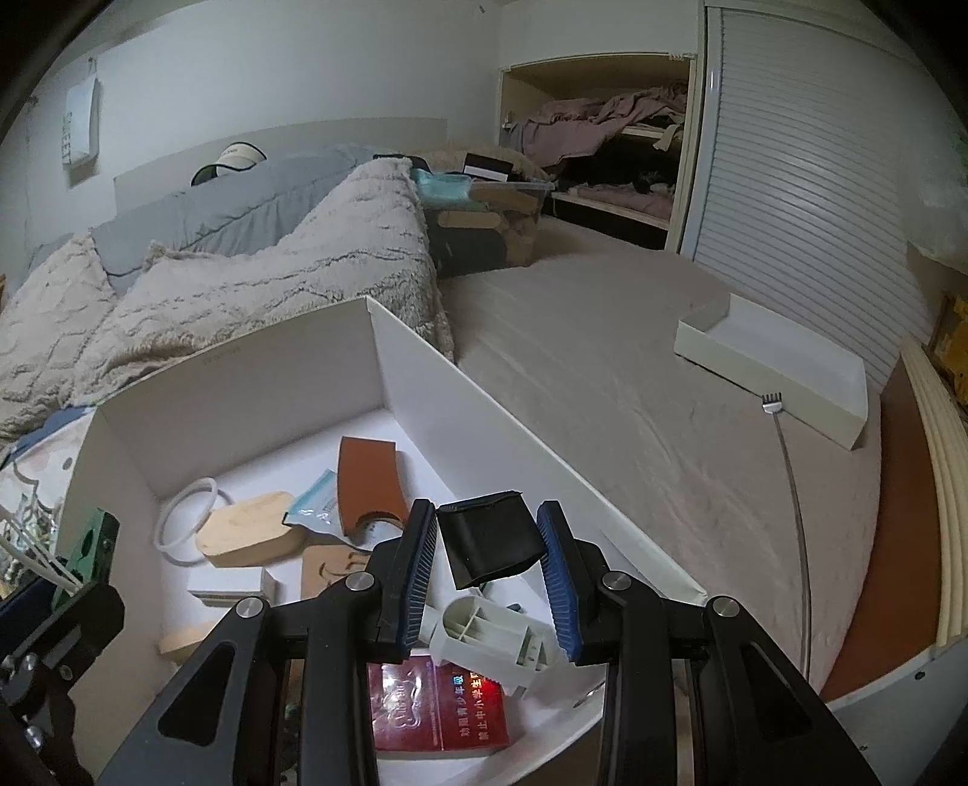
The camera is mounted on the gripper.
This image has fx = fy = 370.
1. In a NumPy image array indexed as img[row, col] with row 0 at the top, is the row index of the long back-scratcher smaller than that of the red booklet?
yes
2. Scanning this photo from bottom to top, which of the black pouch or the red booklet do you reach last?
the black pouch
3. Scanning the image right to left, which of the red booklet or the long back-scratcher would the arm reach last?
the red booklet
4. Does nudging the red booklet toward the left edge of the picture mean closing in on the long back-scratcher sideways?
no
